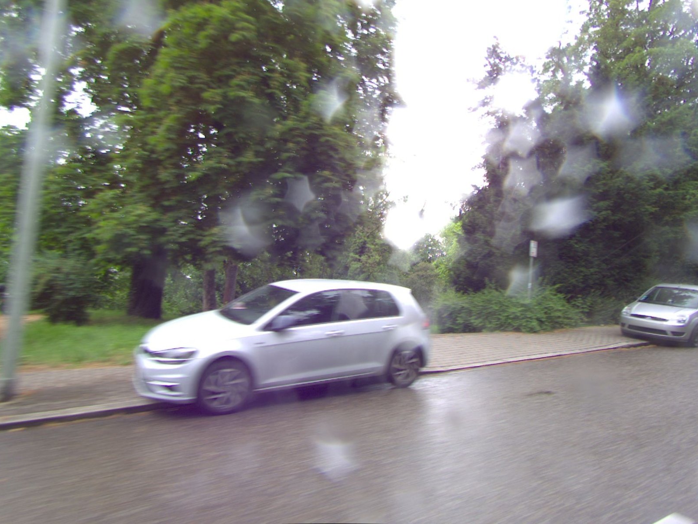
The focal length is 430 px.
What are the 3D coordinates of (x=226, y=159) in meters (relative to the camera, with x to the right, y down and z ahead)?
(-2.70, -2.17, 9.40)

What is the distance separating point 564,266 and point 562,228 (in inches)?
56.6

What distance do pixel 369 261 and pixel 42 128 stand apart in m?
39.7

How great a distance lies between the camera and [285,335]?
17.2 ft

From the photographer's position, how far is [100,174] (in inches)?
480

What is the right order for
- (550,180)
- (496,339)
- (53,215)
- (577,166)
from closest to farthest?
(496,339) → (53,215) → (577,166) → (550,180)

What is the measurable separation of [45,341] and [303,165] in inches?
248

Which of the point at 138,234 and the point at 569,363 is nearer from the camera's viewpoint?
the point at 569,363

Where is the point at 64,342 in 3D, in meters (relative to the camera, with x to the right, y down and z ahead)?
(-5.04, 1.36, 7.45)

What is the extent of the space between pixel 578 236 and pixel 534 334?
12.2ft

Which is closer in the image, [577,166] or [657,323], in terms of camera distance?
[657,323]

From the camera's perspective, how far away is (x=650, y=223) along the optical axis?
14078mm

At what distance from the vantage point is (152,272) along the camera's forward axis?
15274 millimetres

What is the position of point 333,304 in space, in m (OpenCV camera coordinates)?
(-0.22, 0.55, 5.83)

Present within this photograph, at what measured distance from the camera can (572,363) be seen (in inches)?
320

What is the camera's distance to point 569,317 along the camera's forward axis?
13.4 meters

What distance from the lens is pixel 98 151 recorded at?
1319 centimetres

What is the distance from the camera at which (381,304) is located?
618 centimetres

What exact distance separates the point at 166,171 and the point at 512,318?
10.0 m

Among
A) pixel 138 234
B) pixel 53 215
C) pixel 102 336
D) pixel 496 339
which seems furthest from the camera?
pixel 53 215

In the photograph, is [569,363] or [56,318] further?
[56,318]

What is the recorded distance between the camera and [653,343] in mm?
11521

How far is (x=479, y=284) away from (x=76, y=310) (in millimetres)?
13123
